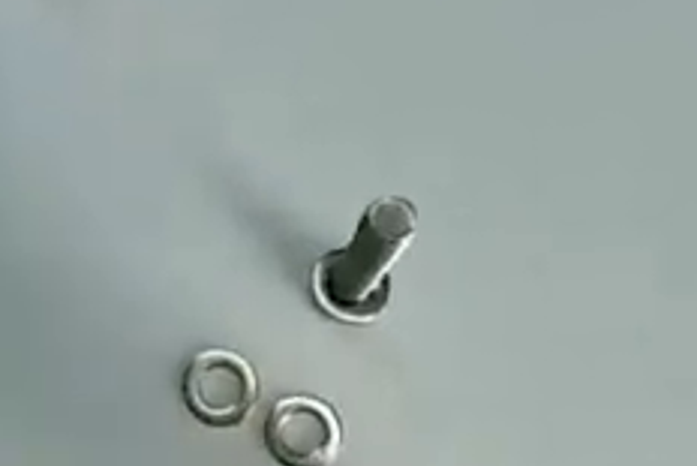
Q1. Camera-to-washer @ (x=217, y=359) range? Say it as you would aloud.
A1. One hundred fifty-three millimetres.

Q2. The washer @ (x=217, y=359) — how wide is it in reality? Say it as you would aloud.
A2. Eighteen millimetres.

